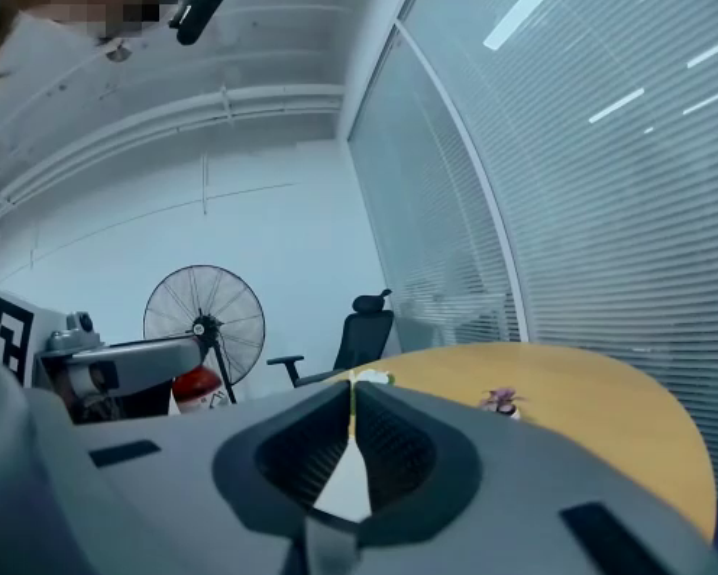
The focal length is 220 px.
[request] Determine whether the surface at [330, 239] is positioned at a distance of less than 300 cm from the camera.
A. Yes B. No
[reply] A.
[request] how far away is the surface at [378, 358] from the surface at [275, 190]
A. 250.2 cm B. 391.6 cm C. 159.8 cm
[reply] C.
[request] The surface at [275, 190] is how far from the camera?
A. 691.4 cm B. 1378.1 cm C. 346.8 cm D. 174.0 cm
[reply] D.
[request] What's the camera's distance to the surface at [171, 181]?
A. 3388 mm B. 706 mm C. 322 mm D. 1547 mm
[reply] D.
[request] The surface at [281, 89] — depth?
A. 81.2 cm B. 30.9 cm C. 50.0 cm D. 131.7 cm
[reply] D.
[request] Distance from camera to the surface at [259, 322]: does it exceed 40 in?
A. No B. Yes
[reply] B.
